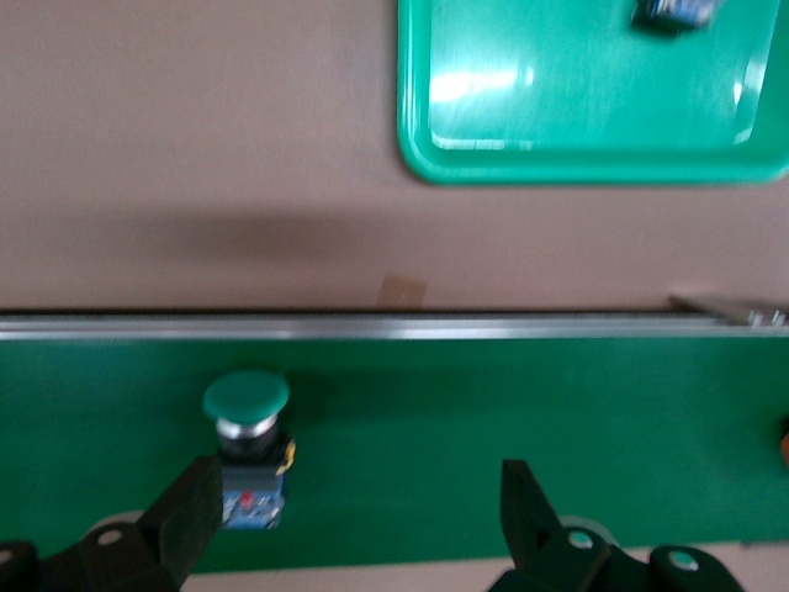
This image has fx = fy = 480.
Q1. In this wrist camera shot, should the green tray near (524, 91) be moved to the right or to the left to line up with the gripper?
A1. left

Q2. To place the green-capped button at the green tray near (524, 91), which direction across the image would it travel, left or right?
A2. right

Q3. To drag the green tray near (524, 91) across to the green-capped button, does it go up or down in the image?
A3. down

